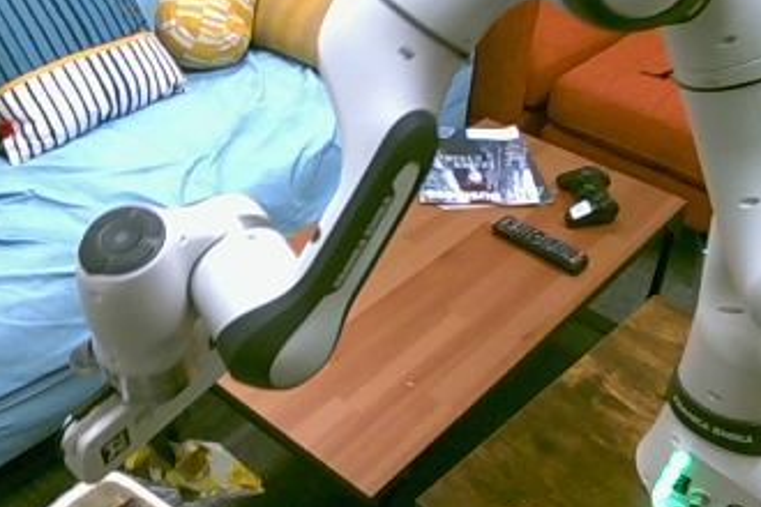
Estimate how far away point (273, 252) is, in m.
0.768
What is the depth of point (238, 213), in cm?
79.2
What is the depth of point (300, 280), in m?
0.706
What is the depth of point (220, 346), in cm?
72.9
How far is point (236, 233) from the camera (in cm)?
77.0
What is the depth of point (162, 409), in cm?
86.8
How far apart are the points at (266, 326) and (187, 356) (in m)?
0.134
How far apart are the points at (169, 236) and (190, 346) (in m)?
0.130
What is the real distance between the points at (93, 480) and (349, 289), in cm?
31.3
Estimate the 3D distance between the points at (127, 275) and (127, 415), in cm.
18.2
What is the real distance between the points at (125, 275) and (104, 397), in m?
0.159
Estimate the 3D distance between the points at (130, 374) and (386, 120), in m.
0.310
